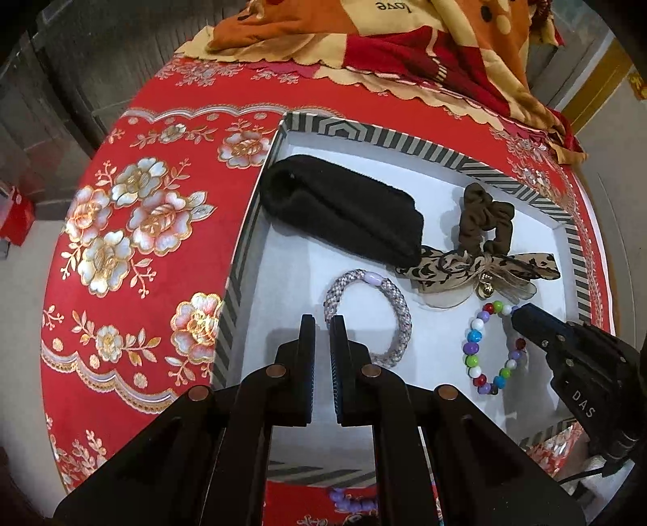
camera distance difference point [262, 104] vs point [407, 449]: 166 millimeters.
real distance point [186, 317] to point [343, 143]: 171 millimeters.
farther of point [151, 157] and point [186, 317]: Point [151, 157].
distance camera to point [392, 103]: 231 millimeters.
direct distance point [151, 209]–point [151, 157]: 64 millimeters.
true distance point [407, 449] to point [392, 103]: 300 millimeters.
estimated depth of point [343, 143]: 180 millimeters.
